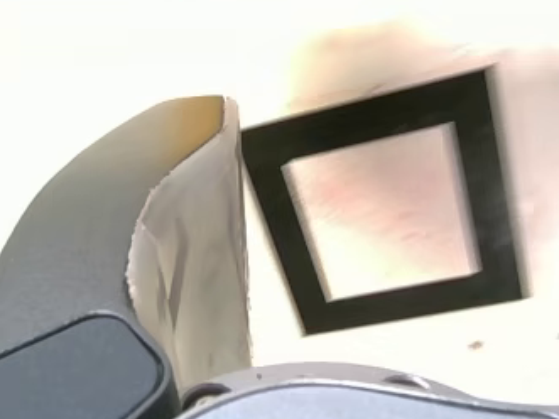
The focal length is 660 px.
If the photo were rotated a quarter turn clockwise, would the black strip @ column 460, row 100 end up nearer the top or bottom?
Bottom
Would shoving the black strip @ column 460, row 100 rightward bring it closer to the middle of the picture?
No
